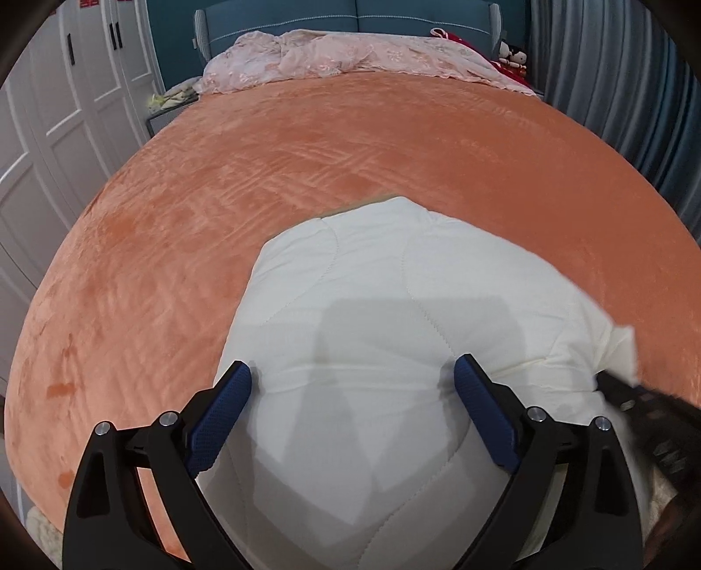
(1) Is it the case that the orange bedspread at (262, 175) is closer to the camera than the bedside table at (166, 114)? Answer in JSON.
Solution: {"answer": true}
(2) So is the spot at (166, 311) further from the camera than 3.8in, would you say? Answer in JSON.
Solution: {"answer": true}
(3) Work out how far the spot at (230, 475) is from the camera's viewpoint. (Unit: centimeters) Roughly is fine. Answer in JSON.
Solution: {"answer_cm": 9}
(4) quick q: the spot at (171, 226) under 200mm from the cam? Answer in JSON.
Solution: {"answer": false}
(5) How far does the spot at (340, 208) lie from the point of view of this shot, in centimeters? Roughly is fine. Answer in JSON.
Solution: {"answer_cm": 29}
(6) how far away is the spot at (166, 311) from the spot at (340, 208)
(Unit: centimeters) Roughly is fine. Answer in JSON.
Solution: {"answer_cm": 21}
